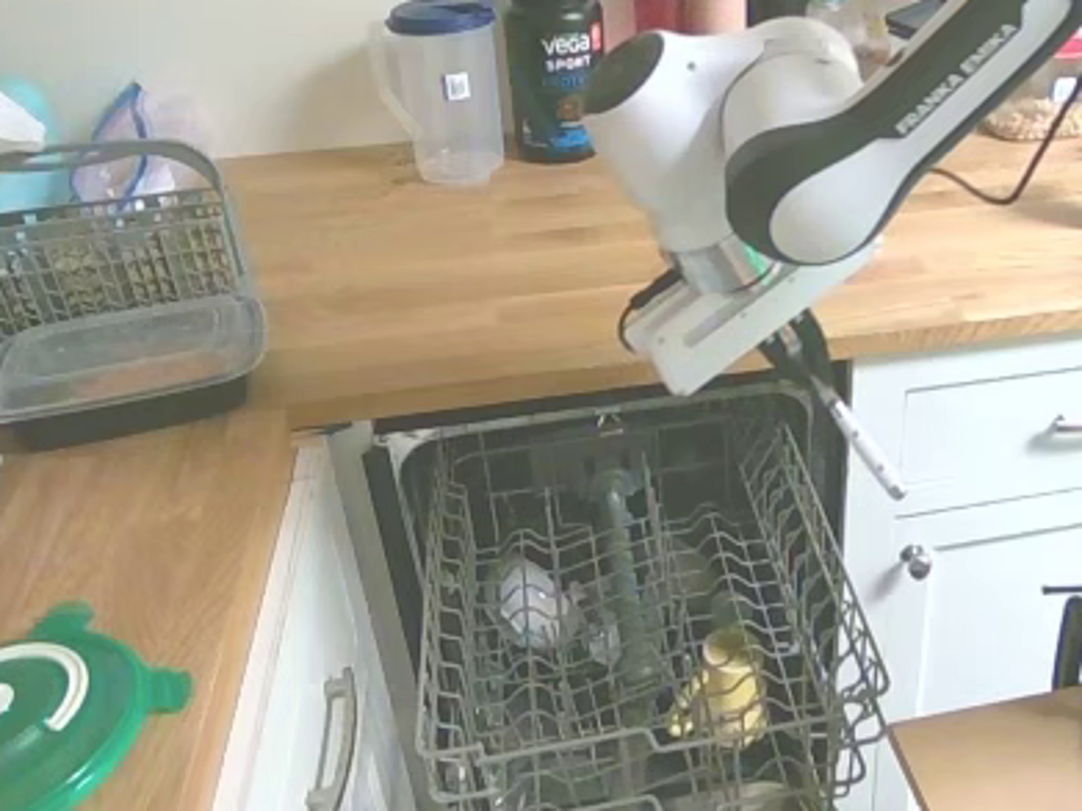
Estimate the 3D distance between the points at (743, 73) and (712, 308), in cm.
19.1
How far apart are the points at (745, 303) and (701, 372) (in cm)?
6.3
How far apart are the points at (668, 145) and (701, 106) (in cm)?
3.3
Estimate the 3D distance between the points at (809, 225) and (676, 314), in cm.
19.5
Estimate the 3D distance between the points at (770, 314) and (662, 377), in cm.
9.5
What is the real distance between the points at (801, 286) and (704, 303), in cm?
8.1
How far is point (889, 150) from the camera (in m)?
0.614
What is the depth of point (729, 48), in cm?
69.8
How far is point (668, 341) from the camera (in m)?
0.805
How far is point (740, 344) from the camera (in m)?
0.835
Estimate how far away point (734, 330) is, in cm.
82.6
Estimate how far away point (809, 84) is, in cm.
66.2
